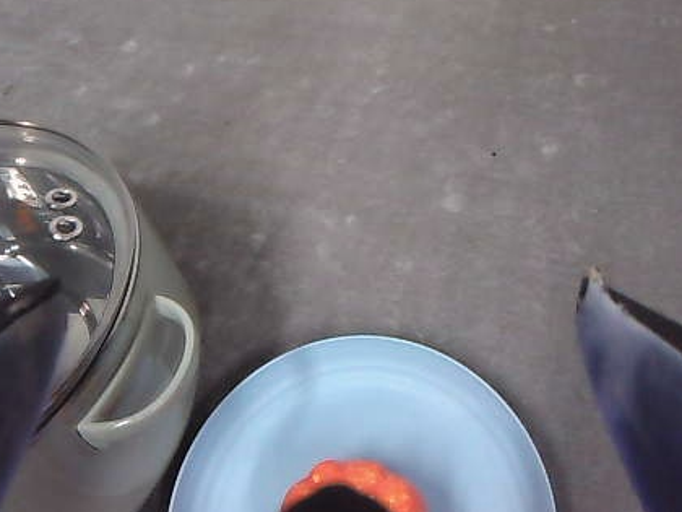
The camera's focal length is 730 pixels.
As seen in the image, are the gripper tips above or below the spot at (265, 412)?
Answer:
Above
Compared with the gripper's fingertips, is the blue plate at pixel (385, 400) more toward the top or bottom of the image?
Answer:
Bottom
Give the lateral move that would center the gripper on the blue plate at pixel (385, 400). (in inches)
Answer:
Right by 1.4 in
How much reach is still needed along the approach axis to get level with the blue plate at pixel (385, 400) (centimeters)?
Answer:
~23.6 cm
